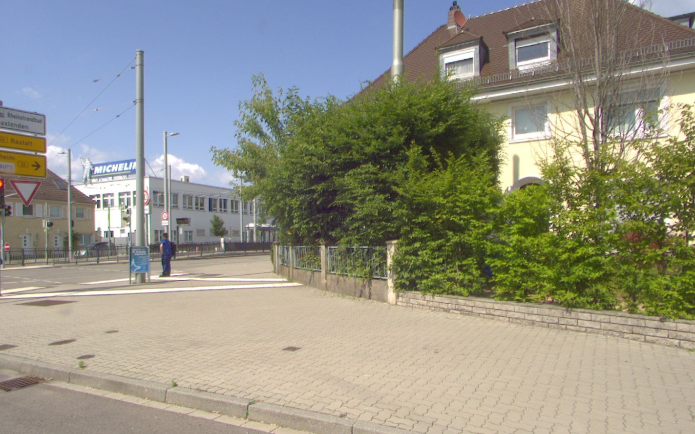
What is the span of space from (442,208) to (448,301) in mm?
1582

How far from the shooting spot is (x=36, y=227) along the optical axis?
47319mm

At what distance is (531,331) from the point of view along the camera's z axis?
6.86 meters

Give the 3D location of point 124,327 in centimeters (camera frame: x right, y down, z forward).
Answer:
(-369, 175, 759)

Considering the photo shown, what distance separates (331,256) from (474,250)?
478cm

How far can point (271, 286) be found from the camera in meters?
13.9

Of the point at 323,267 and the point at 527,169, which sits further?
the point at 527,169

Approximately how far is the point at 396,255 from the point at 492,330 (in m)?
2.94

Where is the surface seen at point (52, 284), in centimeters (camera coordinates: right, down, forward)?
(-1032, 225, 1587)

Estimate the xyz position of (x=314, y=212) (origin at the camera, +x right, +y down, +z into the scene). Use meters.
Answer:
(-0.89, -0.11, 12.73)

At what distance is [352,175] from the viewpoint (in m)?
10.5

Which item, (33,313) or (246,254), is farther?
(246,254)

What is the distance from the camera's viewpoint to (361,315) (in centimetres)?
847

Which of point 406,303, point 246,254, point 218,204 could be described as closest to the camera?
point 406,303

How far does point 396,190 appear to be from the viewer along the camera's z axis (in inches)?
373

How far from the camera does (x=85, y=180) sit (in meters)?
67.4

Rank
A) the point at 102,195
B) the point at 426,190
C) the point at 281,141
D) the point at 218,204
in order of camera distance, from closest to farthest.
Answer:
1. the point at 426,190
2. the point at 281,141
3. the point at 102,195
4. the point at 218,204

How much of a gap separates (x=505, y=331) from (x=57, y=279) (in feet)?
57.4

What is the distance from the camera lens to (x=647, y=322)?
6.08 meters

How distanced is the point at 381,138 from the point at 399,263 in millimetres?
2501

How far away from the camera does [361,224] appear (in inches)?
410

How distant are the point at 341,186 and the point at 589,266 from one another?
17.1 ft

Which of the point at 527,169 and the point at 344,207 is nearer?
the point at 344,207
